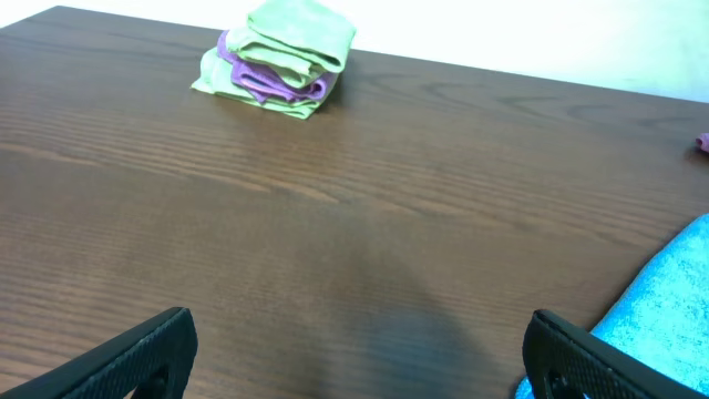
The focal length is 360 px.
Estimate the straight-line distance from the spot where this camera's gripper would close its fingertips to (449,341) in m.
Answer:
0.17

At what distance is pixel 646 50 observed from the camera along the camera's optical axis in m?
0.56

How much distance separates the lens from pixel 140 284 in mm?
246

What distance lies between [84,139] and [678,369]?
51.6cm

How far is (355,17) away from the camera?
1.878 ft

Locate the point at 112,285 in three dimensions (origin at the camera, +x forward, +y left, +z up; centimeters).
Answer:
(24.3, 16.7, -5.8)

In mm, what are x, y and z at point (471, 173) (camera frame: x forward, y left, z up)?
(375, -119, 28)

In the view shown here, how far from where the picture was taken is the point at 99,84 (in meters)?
0.42

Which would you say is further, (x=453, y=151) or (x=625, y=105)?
(x=625, y=105)

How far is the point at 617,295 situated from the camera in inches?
11.08

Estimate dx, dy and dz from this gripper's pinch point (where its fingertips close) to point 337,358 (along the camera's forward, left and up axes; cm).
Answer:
(13.0, 1.1, -6.6)

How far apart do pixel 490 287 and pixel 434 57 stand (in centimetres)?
44.5

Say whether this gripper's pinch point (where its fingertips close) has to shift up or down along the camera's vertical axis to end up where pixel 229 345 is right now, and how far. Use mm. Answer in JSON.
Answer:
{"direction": "down", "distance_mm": 57}

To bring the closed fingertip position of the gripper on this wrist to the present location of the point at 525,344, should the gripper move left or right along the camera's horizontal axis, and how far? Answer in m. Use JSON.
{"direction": "right", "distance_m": 0.046}

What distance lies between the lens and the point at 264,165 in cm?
34.9

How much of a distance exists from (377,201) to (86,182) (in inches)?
10.01

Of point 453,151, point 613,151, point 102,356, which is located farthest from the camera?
point 613,151

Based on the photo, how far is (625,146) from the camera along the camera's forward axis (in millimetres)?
447

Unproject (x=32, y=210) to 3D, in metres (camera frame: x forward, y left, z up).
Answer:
(0.282, 0.257, -0.008)

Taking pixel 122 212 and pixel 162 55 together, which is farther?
pixel 162 55

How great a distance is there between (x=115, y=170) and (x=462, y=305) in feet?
1.05

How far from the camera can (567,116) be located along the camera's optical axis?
0.49 m

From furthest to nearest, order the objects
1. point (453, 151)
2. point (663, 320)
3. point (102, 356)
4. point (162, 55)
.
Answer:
point (162, 55) > point (453, 151) > point (663, 320) > point (102, 356)

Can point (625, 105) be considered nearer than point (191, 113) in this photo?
No

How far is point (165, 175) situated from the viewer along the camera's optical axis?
326mm

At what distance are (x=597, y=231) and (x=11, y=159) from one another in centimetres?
53.9

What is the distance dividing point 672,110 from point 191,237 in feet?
2.23
